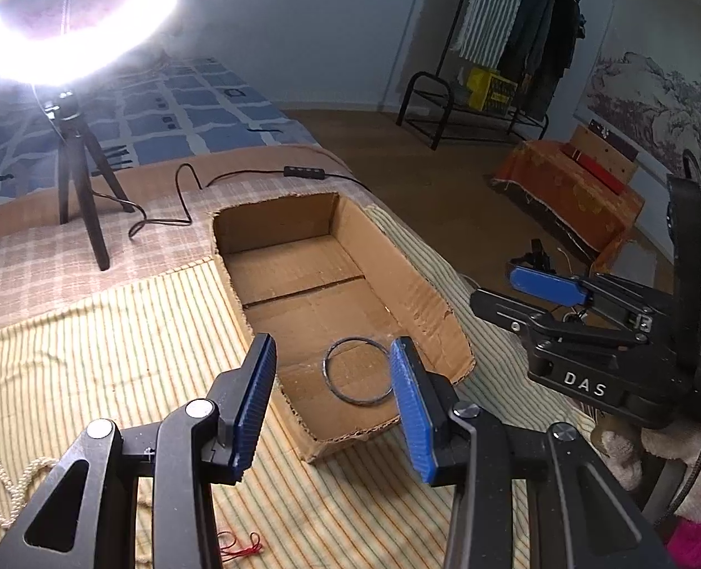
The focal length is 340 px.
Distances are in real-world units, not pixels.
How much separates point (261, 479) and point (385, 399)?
0.426 ft

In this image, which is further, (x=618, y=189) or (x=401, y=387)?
(x=618, y=189)

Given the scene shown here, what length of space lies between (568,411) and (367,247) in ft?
1.070

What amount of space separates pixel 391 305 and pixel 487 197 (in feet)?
4.383

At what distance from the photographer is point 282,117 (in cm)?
76.3

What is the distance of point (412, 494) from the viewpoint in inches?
9.66

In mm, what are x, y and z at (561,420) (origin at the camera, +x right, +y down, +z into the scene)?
(251, 165, 327)

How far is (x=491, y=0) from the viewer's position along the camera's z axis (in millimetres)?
1283

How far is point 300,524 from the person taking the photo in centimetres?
21.0

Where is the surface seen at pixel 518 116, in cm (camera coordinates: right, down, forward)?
(147.1, -140.4, 243.5)

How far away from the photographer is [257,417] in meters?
0.087

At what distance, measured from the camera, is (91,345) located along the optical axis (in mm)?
249

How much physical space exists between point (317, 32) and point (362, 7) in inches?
12.17

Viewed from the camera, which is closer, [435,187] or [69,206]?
[69,206]

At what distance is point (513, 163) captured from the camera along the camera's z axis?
1.447 meters

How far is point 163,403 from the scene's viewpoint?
0.794 feet

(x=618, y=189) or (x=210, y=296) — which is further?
(x=618, y=189)
